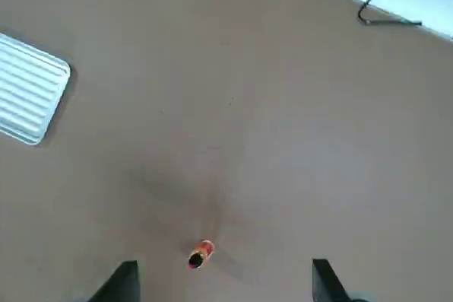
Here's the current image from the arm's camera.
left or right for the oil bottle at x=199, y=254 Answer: left
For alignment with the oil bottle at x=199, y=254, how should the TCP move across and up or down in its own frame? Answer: left by 0.07 m / down by 0.16 m
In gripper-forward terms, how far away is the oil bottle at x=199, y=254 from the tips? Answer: 0.35 m
